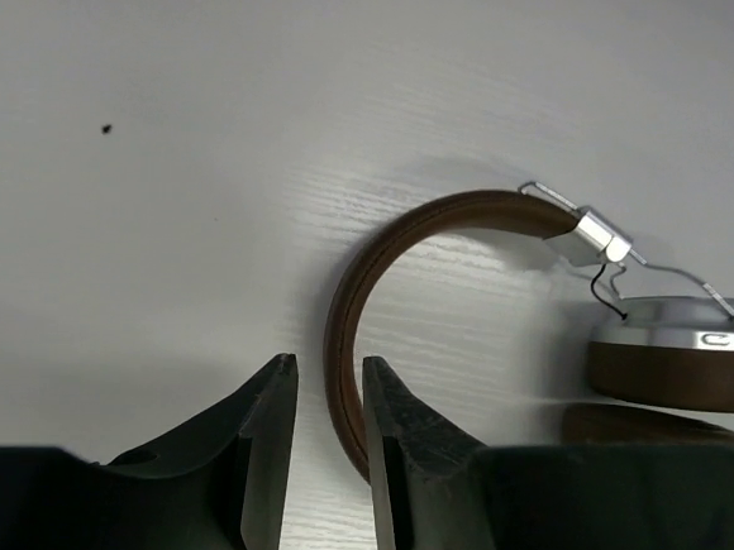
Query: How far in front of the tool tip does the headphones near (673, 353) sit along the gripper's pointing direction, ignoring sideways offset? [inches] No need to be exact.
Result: 1
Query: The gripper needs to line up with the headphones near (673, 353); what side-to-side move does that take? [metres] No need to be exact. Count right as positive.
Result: 0.13
